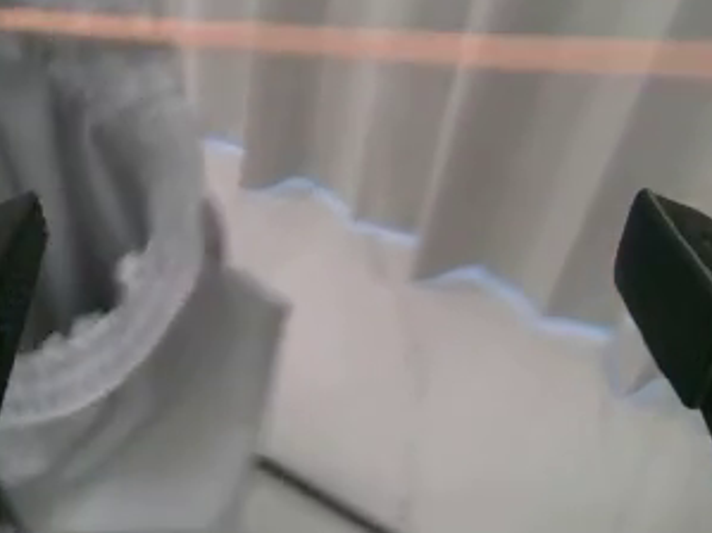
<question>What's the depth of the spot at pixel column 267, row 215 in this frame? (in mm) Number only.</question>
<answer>1588</answer>
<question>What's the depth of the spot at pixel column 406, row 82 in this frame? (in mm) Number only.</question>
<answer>1369</answer>
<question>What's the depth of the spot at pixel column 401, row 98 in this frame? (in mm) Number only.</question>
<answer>1396</answer>
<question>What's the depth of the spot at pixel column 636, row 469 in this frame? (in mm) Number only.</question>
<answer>1324</answer>
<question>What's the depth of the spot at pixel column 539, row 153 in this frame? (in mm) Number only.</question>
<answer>1322</answer>
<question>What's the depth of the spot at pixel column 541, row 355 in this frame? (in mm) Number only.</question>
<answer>1452</answer>
